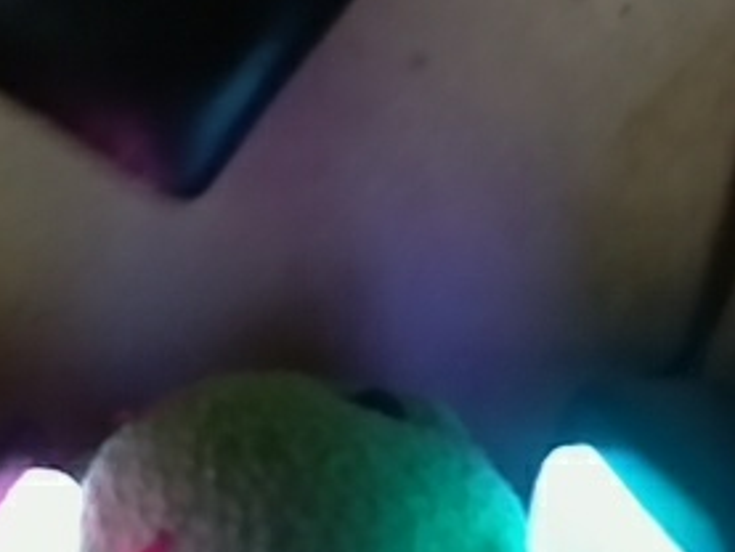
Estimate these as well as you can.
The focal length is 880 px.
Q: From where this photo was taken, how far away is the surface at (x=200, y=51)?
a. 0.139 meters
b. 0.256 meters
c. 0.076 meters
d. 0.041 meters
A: d
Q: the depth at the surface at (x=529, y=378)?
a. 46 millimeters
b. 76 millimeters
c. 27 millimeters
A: b
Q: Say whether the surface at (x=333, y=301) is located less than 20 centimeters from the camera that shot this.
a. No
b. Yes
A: b
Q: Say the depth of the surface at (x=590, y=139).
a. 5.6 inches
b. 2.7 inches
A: b
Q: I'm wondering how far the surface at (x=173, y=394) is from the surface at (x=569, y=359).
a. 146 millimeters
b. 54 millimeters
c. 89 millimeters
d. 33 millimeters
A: d
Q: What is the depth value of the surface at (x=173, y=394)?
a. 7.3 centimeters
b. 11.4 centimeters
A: a
